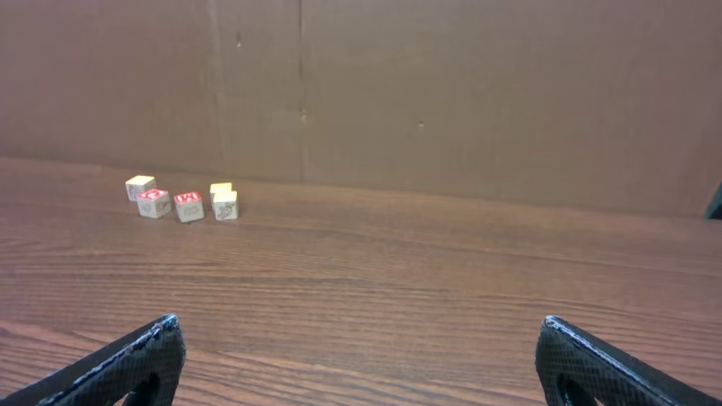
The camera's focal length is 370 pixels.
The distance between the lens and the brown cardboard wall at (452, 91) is 21.5 inches.
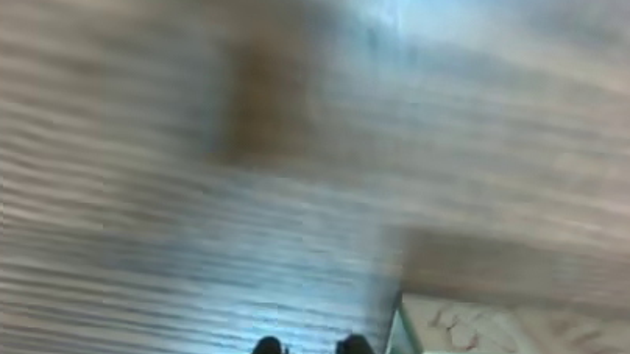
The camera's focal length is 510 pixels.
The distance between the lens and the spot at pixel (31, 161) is 5.0 inches.
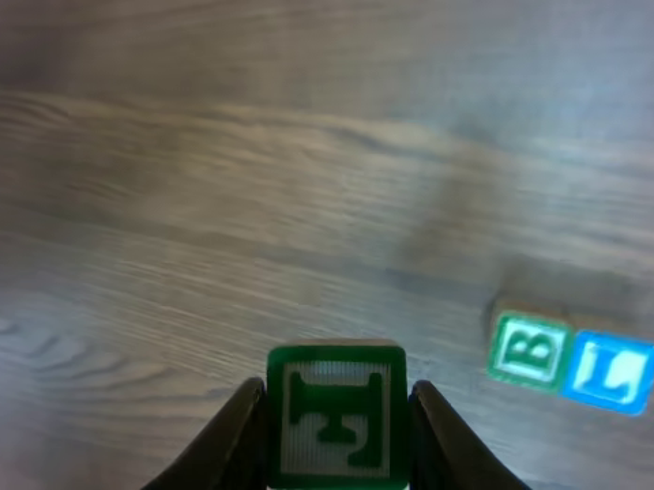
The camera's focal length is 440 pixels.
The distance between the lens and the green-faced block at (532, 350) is 6.9 inches.
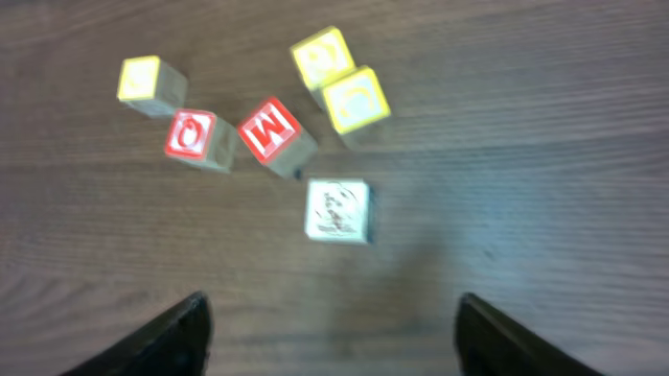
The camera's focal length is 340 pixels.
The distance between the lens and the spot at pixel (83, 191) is 10.2 inches.
